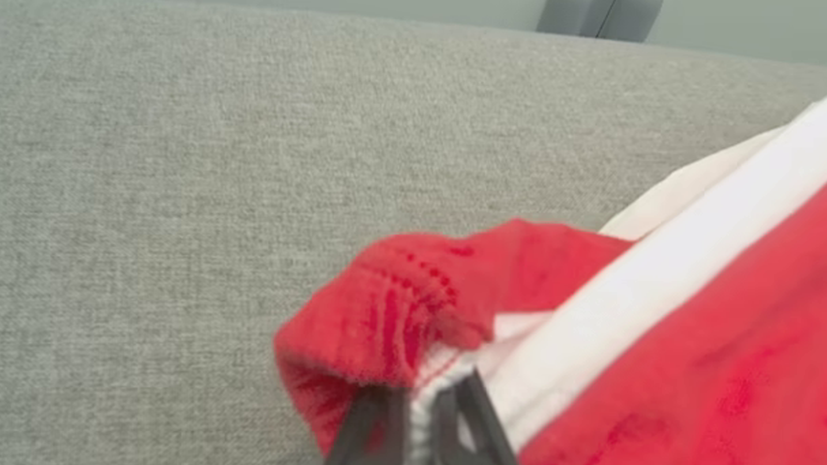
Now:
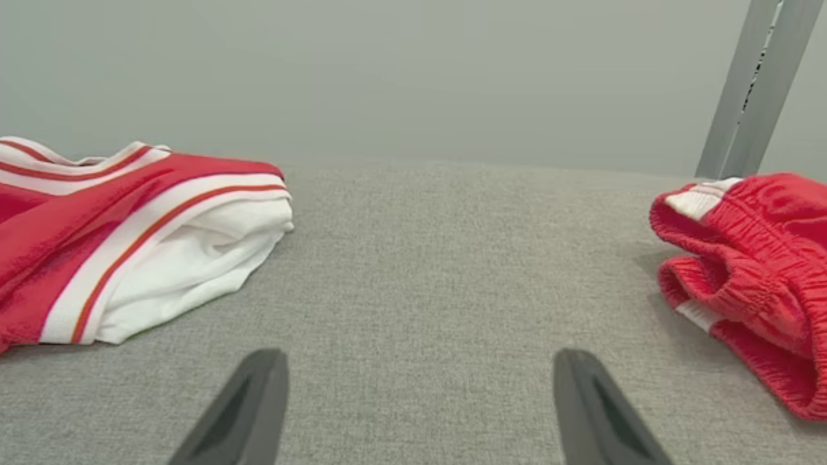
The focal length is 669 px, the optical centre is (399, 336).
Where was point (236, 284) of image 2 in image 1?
out of view
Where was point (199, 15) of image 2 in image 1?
out of view
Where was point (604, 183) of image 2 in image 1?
[427, 91]
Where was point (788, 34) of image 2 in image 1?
out of view
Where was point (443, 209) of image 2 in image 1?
[55, 219]
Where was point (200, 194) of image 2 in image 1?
out of view
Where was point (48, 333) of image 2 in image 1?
out of view
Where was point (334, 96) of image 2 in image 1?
out of view
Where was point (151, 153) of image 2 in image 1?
out of view
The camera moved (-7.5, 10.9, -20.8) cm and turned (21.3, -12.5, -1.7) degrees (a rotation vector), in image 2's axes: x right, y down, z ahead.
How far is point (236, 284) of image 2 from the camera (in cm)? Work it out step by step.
In image 1: out of view, so can't triangulate
Estimated depth ≈ 31.4 cm
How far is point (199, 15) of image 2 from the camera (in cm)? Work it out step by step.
In image 1: out of view, so can't triangulate
Estimated depth ≈ 70.3 cm
